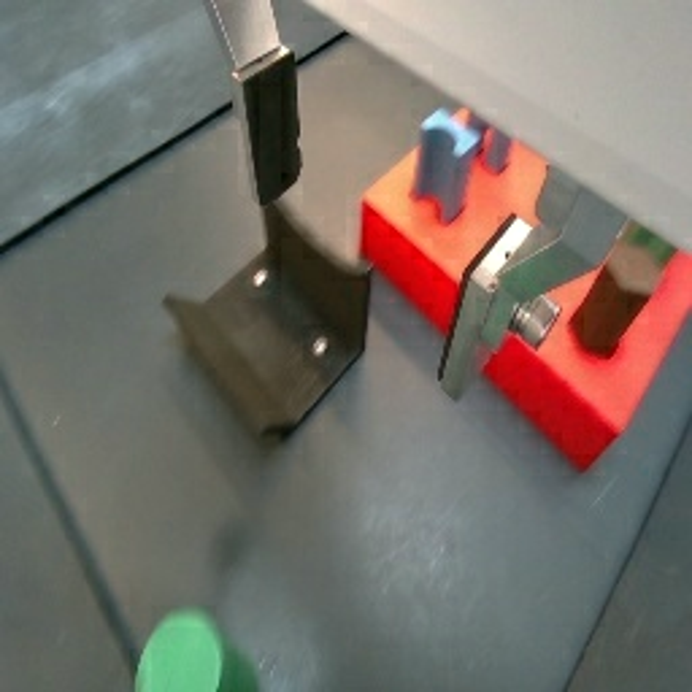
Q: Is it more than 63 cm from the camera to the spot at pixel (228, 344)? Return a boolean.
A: False
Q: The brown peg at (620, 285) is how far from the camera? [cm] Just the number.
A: 25.1
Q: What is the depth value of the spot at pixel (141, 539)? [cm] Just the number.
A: 28.1
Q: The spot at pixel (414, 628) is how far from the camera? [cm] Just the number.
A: 25.9
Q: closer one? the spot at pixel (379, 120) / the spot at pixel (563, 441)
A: spot at pixel (563, 441)
